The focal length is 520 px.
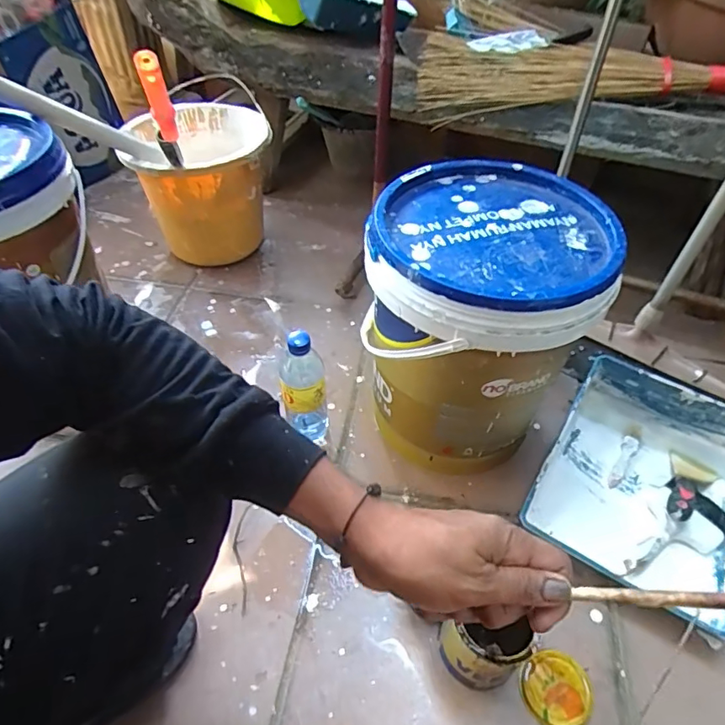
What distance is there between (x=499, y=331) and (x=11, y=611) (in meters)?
0.48

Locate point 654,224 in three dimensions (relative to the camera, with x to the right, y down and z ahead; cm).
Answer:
(64.9, -30.5, 115.1)

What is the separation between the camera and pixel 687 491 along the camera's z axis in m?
0.71

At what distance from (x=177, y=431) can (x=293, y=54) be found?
110.1 centimetres

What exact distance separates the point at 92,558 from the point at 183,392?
0.429 feet

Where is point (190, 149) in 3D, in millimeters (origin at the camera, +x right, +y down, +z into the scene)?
(-397, -492, 1195)

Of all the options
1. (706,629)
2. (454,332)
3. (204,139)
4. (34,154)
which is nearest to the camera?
(454,332)

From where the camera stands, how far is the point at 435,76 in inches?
38.46

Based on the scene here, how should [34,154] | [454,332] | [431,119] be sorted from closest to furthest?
[454,332]
[34,154]
[431,119]

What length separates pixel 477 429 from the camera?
70.9 cm

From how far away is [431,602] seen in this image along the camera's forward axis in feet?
1.01

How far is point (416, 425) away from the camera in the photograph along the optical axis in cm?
75.8

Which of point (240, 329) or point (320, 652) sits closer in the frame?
point (320, 652)

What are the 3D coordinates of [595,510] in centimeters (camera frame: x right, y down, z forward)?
(33.9, 21.4, 75.2)

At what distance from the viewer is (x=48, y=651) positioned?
13.74 inches

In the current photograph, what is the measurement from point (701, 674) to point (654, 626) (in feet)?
0.22

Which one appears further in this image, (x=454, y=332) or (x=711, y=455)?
(x=711, y=455)

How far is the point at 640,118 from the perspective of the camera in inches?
35.84

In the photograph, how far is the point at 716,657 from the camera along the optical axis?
0.65m

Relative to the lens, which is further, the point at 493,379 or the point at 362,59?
the point at 362,59

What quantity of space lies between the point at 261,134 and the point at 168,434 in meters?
0.97

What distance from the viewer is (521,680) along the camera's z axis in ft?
2.04

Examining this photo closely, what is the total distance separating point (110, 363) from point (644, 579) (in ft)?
2.24
